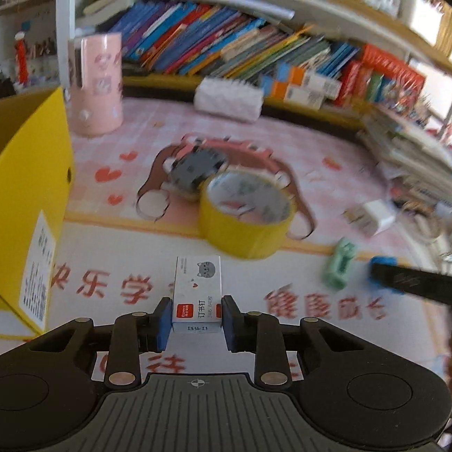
- What's the actual width across the staple box, in m?
- ~0.027 m
- Which sits closer to the camera, the round gadget or the staple box, in this frame?
- the staple box
- Say the depth of the open carton. (in m)
- ~0.130 m
